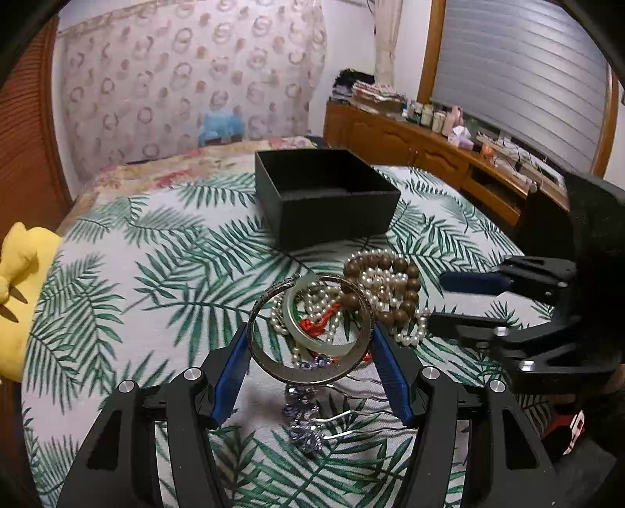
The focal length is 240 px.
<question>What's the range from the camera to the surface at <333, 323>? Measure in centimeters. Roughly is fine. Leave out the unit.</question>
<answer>18</answer>
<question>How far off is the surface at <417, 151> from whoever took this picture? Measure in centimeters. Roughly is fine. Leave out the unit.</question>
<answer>127</answer>
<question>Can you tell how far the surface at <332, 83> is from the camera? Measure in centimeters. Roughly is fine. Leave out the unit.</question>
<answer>178</answer>
